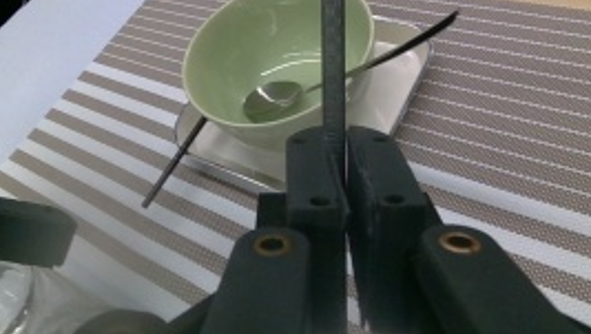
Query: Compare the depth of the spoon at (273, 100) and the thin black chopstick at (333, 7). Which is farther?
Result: the spoon
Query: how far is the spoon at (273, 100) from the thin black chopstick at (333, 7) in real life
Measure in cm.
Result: roughly 20.5 cm
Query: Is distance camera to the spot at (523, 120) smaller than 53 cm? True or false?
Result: true
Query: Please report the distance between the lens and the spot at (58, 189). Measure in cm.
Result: roughly 37.1 cm
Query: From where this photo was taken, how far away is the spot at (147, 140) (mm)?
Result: roughly 371 mm
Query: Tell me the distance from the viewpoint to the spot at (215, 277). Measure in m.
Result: roughly 0.295 m
